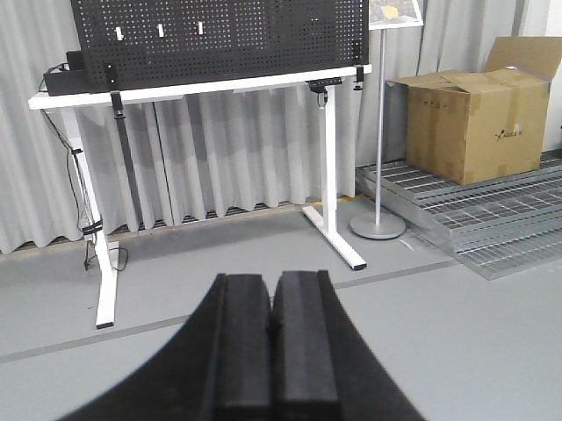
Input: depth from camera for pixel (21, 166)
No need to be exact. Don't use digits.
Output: seven feet
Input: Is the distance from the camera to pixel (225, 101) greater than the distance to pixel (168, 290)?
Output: yes
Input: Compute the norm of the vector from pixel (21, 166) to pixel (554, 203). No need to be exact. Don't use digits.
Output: eight feet
